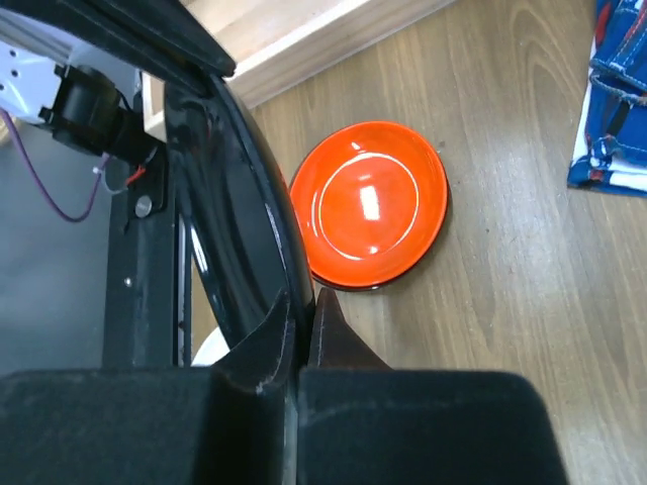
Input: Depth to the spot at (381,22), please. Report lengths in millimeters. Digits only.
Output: 388
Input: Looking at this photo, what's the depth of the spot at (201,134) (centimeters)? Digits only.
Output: 15.9
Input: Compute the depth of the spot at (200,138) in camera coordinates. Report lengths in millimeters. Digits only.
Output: 160
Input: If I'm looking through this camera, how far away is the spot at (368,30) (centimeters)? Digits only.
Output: 39.5
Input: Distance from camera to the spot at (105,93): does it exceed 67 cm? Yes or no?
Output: No.
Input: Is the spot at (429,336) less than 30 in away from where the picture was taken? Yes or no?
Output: Yes.
